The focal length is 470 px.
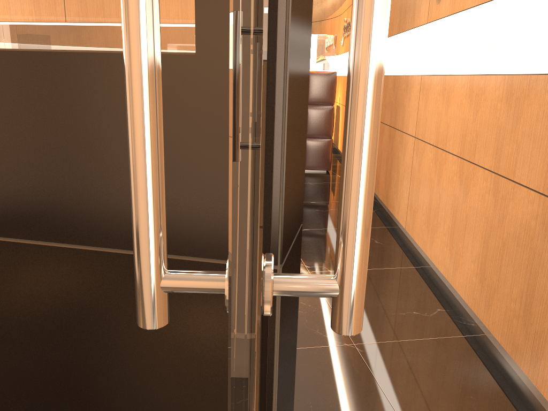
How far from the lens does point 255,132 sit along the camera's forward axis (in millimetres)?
261

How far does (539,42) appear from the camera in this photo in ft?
7.15

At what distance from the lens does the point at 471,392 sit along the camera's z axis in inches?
87.8

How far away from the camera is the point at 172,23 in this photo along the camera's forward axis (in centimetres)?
111

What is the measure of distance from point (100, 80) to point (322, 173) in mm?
6184

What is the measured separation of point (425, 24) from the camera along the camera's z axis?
3.89 metres

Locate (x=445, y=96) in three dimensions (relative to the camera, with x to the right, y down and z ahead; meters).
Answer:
(1.22, -0.78, 3.36)

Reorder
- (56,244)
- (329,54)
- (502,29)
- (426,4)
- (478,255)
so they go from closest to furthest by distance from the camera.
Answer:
(56,244) → (502,29) → (478,255) → (426,4) → (329,54)

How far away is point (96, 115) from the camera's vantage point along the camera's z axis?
1.20 meters

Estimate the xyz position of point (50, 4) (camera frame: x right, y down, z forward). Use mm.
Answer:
(-547, -491, 1159)

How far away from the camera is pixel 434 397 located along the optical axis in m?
2.18

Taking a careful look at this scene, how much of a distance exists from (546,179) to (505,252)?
1.63ft

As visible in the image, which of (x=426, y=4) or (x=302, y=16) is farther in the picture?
(x=426, y=4)

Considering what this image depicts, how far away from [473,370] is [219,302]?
5.61 ft

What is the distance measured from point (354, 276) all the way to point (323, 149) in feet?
22.7

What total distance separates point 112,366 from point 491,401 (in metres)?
1.71

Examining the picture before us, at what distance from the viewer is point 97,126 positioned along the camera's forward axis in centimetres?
121

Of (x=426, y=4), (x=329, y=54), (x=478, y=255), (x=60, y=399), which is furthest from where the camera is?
(x=329, y=54)

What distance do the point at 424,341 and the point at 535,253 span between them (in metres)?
0.81

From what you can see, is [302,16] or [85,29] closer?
[85,29]

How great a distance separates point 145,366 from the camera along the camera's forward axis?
1372 mm

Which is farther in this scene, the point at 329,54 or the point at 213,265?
the point at 329,54

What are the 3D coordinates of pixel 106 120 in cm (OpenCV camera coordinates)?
(-42, -22, 120)
